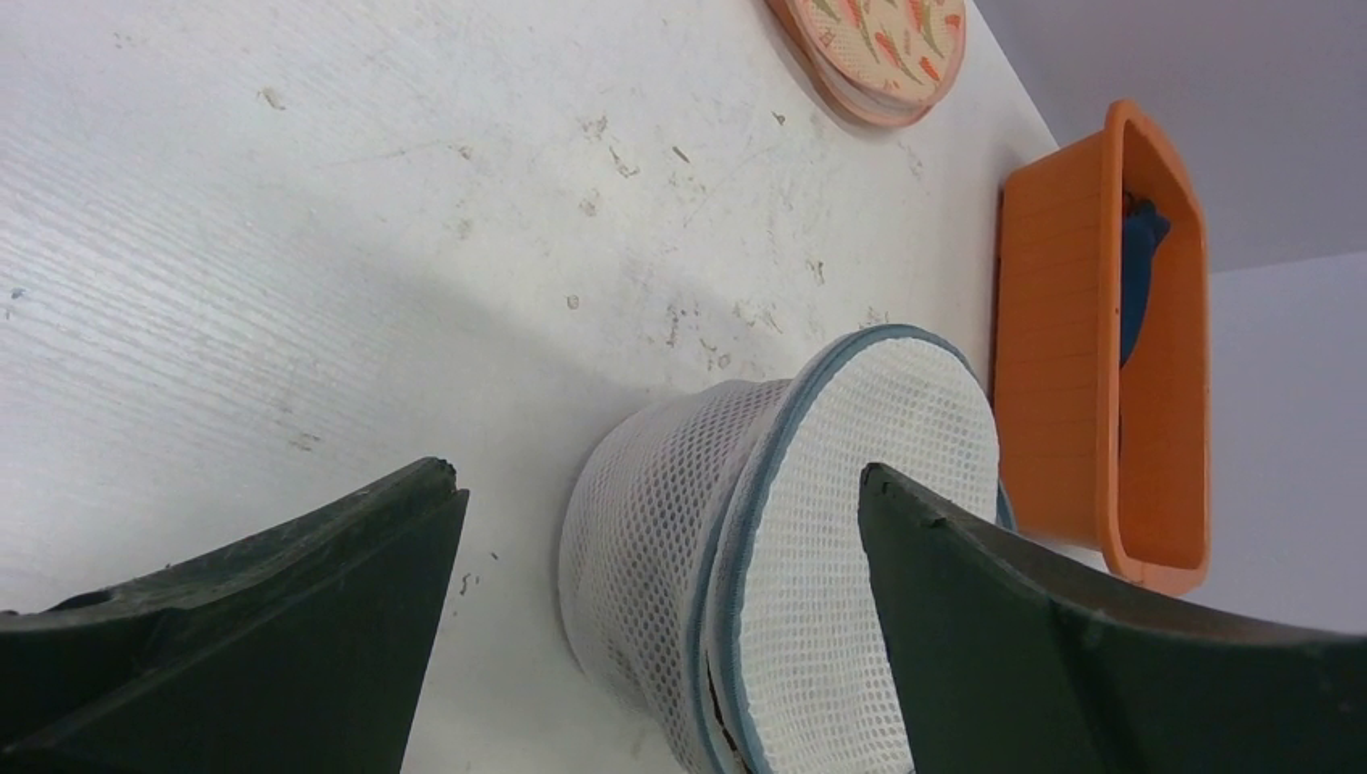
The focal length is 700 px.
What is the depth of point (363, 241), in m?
0.26
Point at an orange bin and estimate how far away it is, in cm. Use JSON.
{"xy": [1108, 495], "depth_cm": 48.2}
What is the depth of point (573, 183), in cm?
32.3
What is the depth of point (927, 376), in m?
0.25
